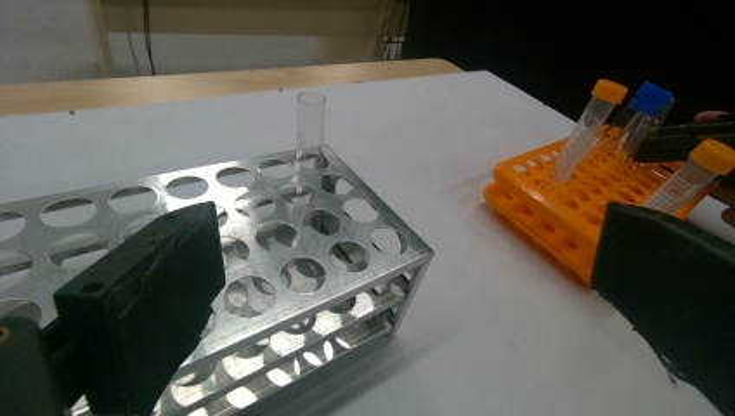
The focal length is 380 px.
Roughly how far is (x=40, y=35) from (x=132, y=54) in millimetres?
950

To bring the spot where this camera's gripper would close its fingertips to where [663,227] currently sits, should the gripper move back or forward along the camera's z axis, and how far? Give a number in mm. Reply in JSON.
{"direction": "back", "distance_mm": 38}

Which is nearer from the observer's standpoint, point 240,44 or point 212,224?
point 212,224

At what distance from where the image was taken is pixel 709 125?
0.345 m

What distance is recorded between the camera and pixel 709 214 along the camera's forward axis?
424 mm

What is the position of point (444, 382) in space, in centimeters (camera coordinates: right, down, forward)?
(4.4, 9.9, 21.2)

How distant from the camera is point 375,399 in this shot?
197 mm

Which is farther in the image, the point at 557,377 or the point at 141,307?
the point at 557,377

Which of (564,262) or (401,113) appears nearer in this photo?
(564,262)

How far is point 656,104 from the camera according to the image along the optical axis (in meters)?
0.296

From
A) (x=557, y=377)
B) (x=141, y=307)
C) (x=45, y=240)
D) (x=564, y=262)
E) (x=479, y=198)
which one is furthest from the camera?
(x=479, y=198)

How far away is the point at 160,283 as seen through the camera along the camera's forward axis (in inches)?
2.57

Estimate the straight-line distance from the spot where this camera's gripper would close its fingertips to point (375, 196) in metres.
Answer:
0.094

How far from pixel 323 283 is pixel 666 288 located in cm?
11.4

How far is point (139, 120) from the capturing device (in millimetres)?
336

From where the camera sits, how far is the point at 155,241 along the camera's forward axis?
6.9 centimetres

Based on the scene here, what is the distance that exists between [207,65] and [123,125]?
1864 millimetres

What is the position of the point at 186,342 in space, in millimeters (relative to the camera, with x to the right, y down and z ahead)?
(-36, 27, 74)

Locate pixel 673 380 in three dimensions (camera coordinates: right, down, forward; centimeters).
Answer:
(20.2, 11.4, 24.7)

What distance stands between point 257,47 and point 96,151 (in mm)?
1983

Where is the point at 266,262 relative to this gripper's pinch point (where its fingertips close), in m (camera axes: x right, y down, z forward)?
(-0.051, 0.020, 0.043)

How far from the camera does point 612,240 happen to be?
0.280 feet

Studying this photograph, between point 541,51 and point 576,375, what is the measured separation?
1184mm

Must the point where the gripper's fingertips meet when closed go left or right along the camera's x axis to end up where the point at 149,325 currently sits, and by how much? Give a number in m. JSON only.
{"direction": "left", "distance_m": 0.046}

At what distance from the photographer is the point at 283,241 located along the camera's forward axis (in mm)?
168

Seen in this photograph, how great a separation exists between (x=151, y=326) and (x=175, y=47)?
2.156 metres

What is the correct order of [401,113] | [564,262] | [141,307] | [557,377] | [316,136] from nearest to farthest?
[141,307] < [316,136] < [557,377] < [564,262] < [401,113]
